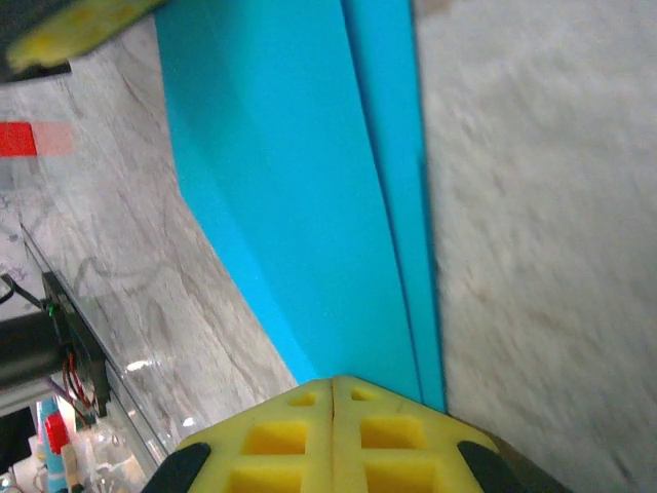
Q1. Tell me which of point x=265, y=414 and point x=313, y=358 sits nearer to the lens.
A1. That's point x=265, y=414.

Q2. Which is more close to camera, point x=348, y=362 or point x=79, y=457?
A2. Point x=348, y=362 is in front.

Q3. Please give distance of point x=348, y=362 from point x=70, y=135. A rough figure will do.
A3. They're about 25 cm apart.

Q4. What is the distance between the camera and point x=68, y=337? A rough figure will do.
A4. It's roughly 37 cm from the lens.

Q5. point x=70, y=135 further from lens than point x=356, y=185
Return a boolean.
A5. True

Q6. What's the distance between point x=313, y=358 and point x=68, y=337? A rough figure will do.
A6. It's about 36 cm.

